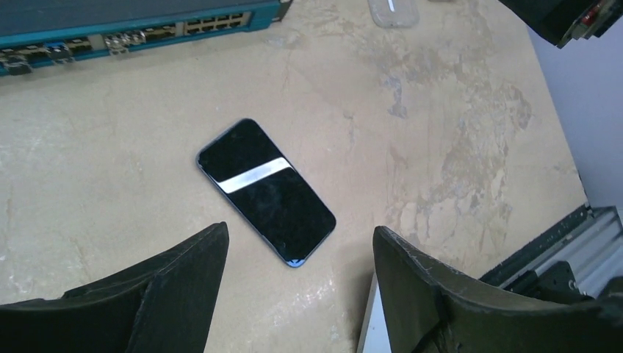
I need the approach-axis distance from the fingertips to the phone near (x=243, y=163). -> 13.3 cm in the pointing direction.
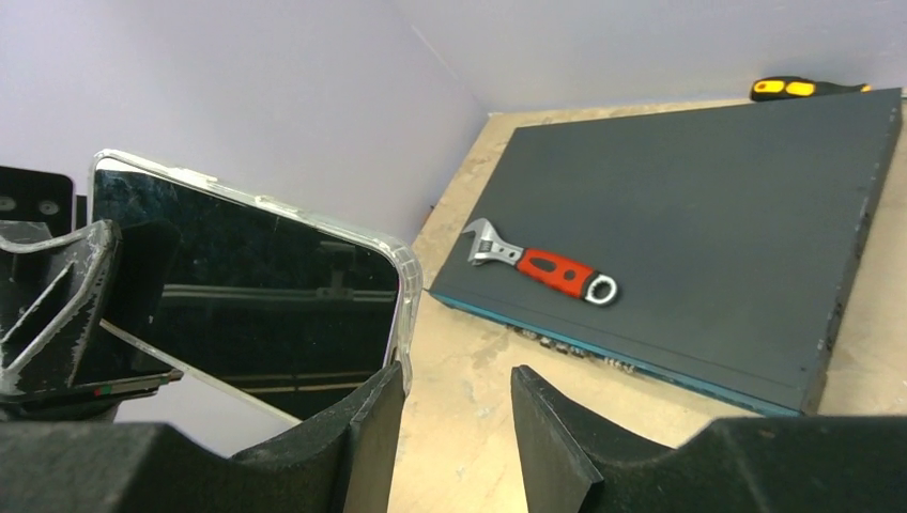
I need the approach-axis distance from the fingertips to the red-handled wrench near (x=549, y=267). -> 26.4 cm in the pointing direction.
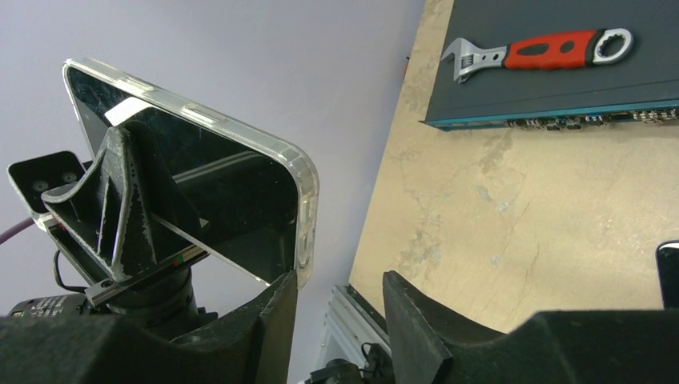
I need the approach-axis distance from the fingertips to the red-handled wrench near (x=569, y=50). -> 26.1 cm in the pointing direction.
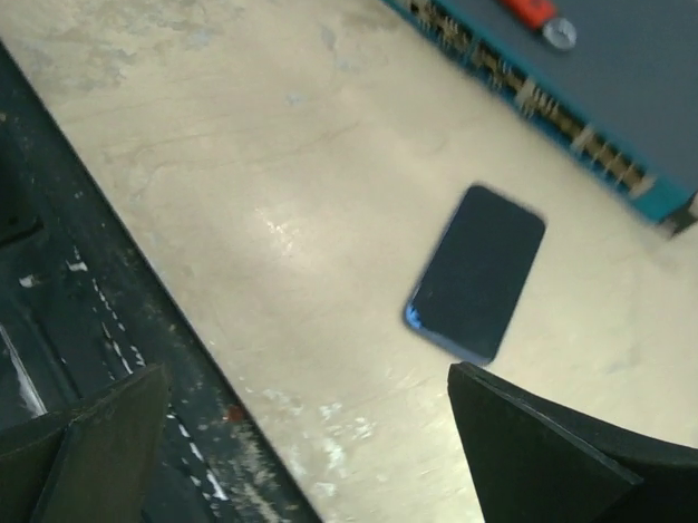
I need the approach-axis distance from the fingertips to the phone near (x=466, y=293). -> 14.5 cm in the pointing direction.
